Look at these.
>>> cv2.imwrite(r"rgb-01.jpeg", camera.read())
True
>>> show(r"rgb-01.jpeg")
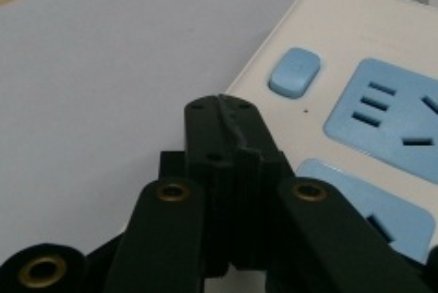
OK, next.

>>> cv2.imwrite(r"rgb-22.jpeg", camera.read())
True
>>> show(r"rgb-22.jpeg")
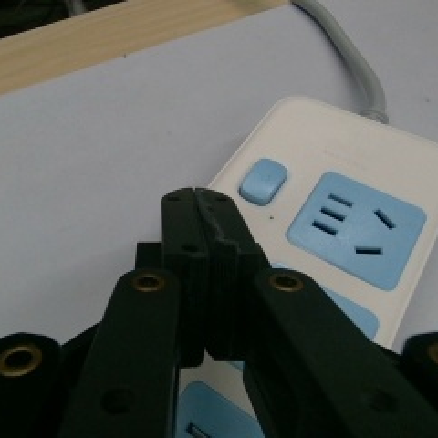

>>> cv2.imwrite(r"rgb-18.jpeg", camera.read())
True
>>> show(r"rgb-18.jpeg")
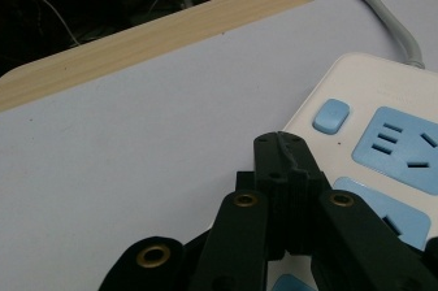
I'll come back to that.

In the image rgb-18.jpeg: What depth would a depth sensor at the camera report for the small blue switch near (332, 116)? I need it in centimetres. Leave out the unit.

12.3

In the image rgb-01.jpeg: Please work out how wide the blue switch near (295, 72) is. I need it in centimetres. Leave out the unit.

1.2

